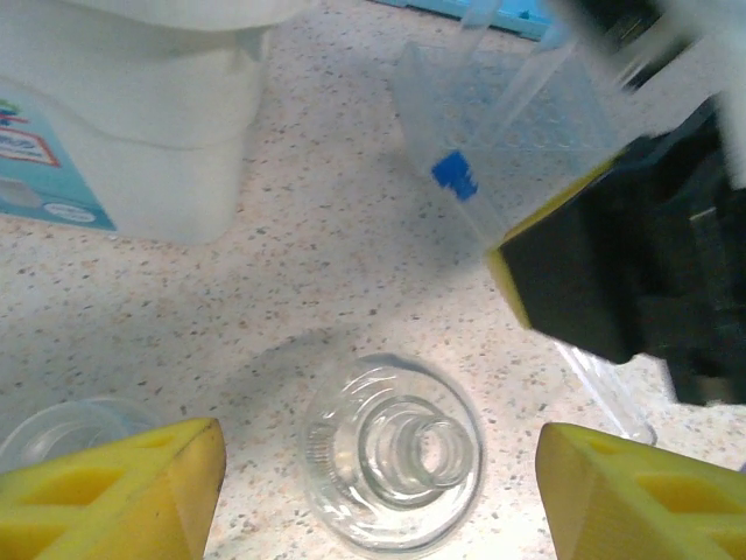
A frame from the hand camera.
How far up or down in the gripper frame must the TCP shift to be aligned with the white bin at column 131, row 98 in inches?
Roughly 2.4 in up.
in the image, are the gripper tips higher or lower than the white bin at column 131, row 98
In the image, the gripper tips appear lower than the white bin at column 131, row 98.
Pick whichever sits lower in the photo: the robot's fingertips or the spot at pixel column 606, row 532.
The spot at pixel column 606, row 532 is lower in the photo.
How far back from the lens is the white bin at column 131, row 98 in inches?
4.4 in.
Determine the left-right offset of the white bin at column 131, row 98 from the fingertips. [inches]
2.5 in to the left, approximately.
